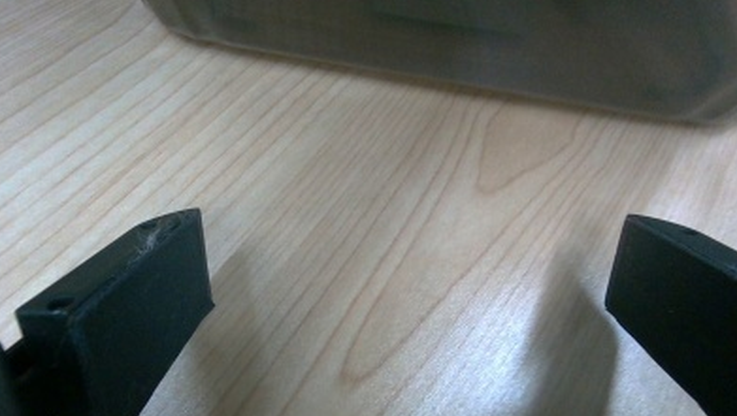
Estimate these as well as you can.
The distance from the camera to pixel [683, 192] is 4 in.
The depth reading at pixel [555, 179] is 4 in.
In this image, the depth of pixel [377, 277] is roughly 4 in.
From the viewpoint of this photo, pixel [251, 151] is 4 in away.
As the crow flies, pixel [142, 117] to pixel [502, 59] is 4 in.
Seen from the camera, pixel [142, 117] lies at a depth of 5 in.
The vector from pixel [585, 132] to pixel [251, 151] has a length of 4 in.
